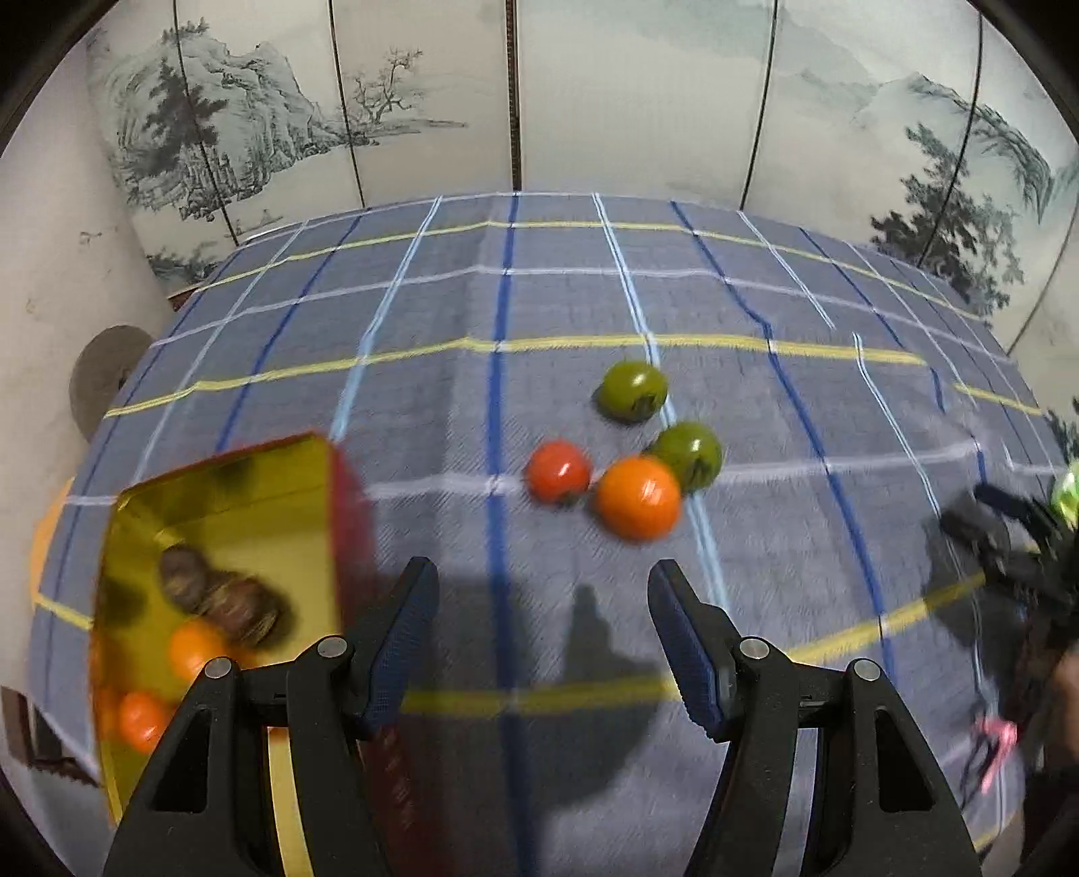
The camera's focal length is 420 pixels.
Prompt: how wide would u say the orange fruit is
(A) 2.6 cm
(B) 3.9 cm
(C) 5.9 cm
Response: B

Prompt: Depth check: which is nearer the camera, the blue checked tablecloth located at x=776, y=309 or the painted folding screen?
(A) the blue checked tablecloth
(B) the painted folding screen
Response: A

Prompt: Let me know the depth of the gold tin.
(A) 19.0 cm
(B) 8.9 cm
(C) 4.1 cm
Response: A

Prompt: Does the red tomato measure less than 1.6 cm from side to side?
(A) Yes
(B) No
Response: B

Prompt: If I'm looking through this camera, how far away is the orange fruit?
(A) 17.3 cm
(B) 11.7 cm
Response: A

